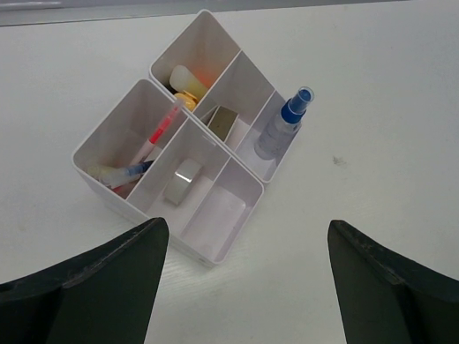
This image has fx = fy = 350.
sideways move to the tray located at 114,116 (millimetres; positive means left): 112
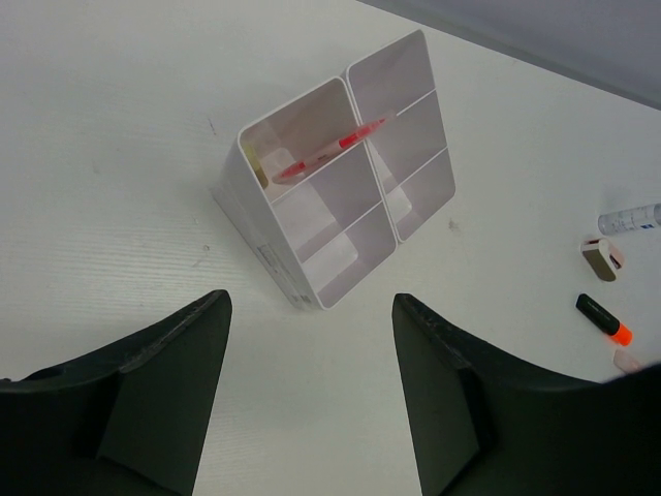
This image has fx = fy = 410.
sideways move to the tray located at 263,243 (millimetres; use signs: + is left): 47
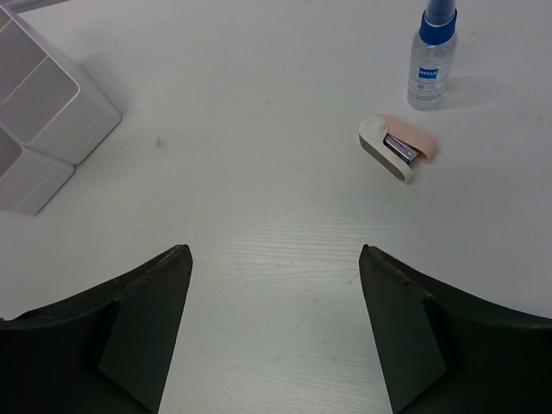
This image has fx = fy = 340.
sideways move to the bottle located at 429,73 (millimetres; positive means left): -122
